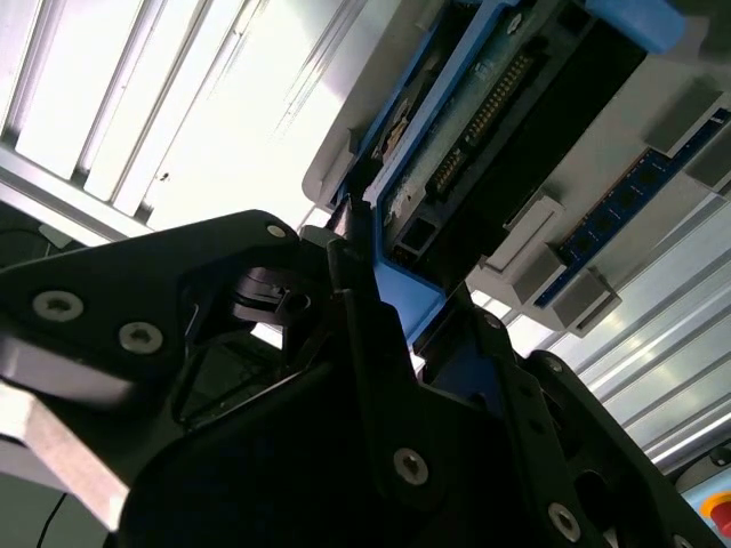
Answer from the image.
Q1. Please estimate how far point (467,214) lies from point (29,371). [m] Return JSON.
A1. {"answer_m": 0.093}

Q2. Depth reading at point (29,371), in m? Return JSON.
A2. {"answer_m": 0.060}

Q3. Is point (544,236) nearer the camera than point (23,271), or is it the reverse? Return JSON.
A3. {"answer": "point (23,271)"}

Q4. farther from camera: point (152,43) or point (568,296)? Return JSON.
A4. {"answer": "point (568,296)"}

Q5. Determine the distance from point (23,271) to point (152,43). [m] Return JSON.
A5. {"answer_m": 0.210}

